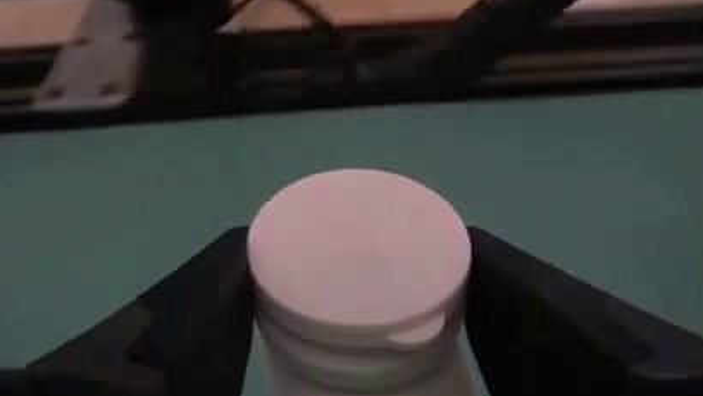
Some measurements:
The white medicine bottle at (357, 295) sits 8.7 cm from the camera.
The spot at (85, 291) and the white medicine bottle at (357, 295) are 18.4 cm apart.
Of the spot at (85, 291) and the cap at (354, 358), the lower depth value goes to the cap at (354, 358).
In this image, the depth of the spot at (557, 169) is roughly 27.5 cm.
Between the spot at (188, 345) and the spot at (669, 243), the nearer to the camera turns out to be the spot at (188, 345).
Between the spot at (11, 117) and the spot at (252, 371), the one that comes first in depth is the spot at (252, 371).
